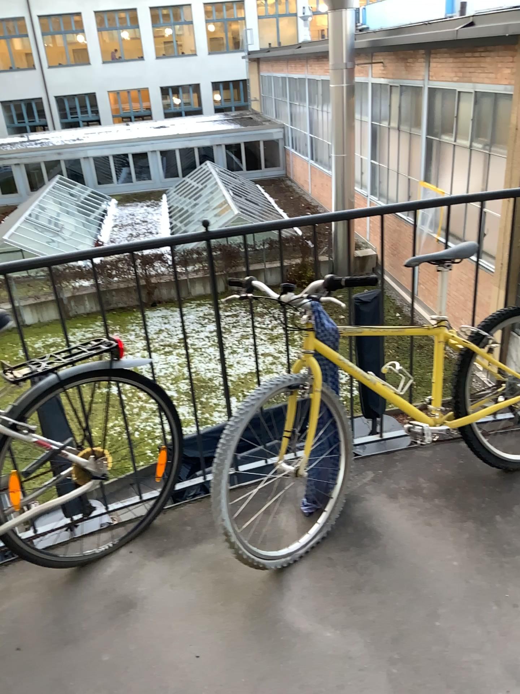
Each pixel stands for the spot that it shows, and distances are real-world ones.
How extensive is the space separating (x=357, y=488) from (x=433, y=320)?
2.30 feet

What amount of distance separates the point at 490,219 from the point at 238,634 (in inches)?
65.1

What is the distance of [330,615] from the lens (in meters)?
1.71

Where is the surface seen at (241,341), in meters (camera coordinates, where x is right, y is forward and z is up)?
(-0.06, 2.08, -0.01)

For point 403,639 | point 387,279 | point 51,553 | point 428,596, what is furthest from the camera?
point 387,279

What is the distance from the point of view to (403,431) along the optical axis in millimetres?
2439

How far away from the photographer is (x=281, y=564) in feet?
6.11

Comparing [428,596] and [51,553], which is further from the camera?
[51,553]

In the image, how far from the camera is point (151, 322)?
6.44 feet

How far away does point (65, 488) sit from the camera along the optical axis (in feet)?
6.13

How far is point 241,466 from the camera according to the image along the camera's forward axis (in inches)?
85.9

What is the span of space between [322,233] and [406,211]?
0.34 metres

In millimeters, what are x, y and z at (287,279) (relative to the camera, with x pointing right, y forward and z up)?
(92, 1887, 197)

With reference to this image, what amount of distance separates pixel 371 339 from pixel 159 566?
1.11 m

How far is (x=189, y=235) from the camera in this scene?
1898 millimetres

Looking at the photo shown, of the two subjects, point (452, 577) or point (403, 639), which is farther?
point (452, 577)

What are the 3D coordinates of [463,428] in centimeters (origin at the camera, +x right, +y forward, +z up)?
(76, 215, -33)

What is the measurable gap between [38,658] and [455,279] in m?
1.89

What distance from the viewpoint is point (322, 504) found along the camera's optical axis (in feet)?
7.04

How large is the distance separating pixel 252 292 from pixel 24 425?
828mm

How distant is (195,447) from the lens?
7.23ft

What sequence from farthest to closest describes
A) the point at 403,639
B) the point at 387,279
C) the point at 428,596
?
the point at 387,279
the point at 428,596
the point at 403,639
